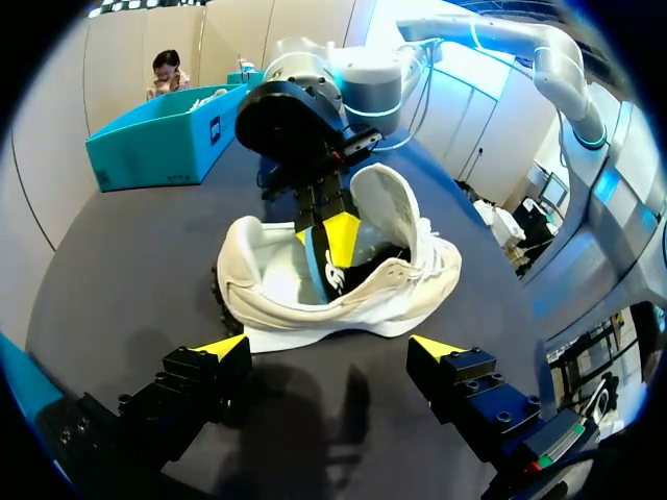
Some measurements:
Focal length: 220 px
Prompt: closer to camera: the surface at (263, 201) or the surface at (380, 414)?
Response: the surface at (380, 414)

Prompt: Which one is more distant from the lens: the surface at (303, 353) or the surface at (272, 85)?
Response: the surface at (303, 353)

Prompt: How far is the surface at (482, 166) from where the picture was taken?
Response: approximately 195.6 centimeters

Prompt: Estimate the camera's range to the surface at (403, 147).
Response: approximately 65.6 centimeters

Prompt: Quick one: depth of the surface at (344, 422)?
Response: approximately 16.2 centimeters

